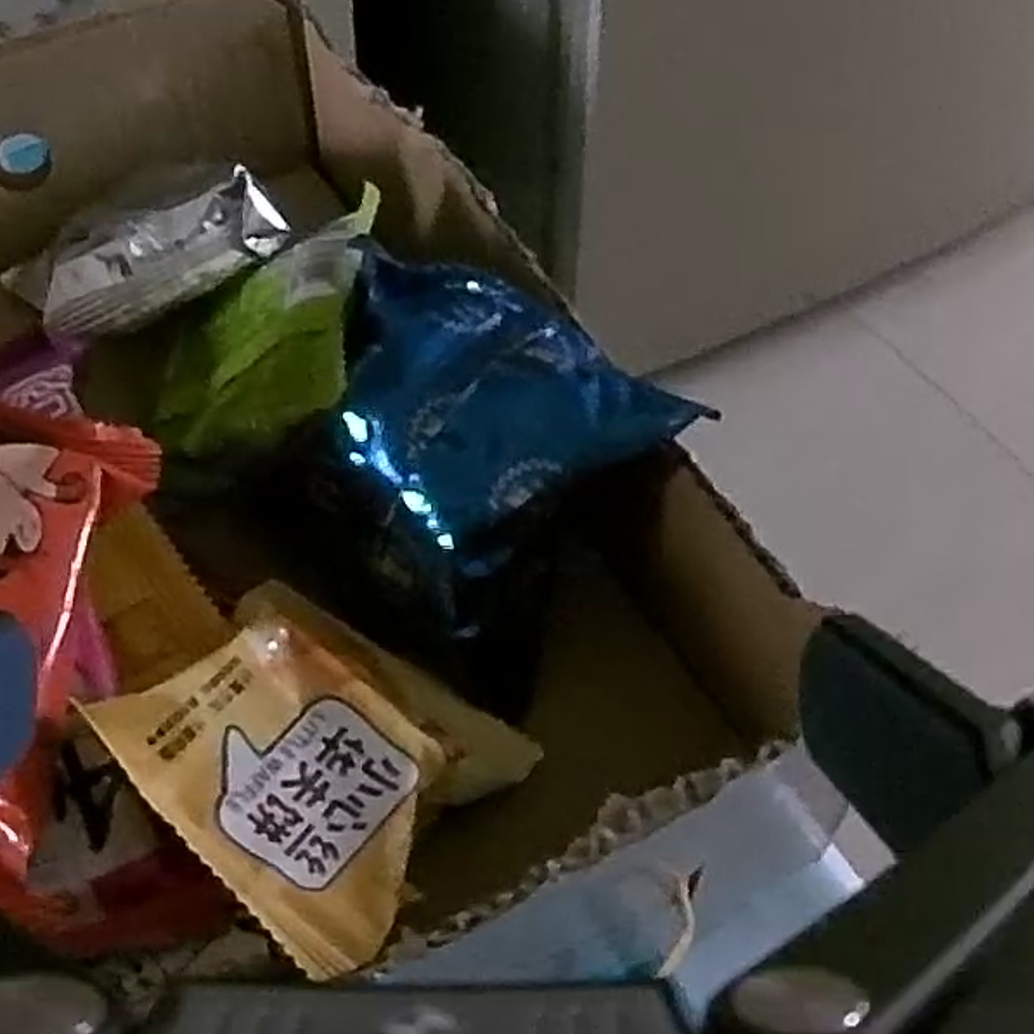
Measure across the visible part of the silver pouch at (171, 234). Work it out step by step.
Physical span ≈ 6.5 cm
Opposite edges: (41, 313), (259, 182)
Apparent span = √((259 − 41)² + (313 − 182)²) = 254 px
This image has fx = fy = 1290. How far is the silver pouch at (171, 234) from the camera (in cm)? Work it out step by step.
Distance = focal length × physical span ÷ apparent span = 1290 × 6.5 ÷ 254 = 33.0 cm
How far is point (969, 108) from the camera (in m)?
0.693
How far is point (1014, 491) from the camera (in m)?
0.676
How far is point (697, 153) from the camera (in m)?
0.607
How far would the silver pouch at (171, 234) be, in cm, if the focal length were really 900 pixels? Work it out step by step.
Distance = focal length × physical span ÷ apparent span = 900 × 6.5 ÷ 254 = 23.0 cm
